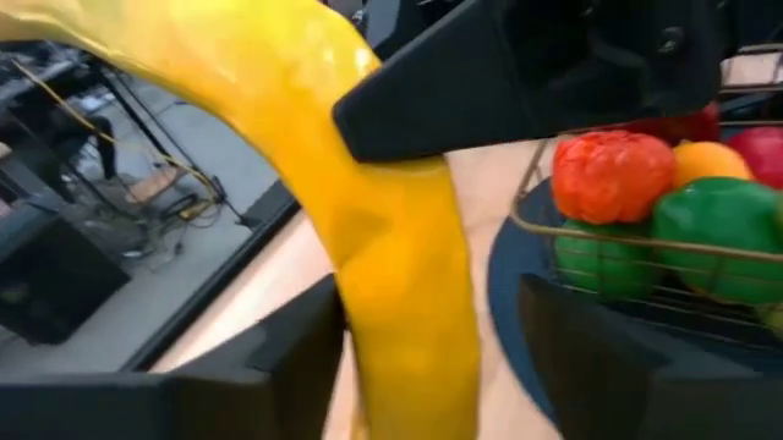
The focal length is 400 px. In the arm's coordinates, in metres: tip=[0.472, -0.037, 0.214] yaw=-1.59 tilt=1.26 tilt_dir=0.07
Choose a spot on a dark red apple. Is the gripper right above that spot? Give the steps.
Dark red apple: at (756, 142)
Spot straight below the gripper: (431, 292)
Offset right in the image: about 0.233 m
Offset up in the image: about 0.192 m
Image right, in the arm's axes = (cos(yaw), sin(yaw)) = (cos(-1.59), sin(-1.59)) = (-0.019, -1.000)
Image up, in the arm's axes = (-sin(yaw), cos(yaw)) = (1.000, -0.019)
Move = offset right * image right + offset up * image up = 0.233 * (-0.019, -1.000) + 0.192 * (1.000, -0.019) = (0.188, -0.237) m
New position = tip + move = (0.472, -0.037) + (0.188, -0.237) = (0.660, -0.274) m
Length of the move = sqrt(0.188^2 + (-0.237)^2) = 0.303 m
Lined up (within 0.02 m)? 0.303 >= 0.02, so no
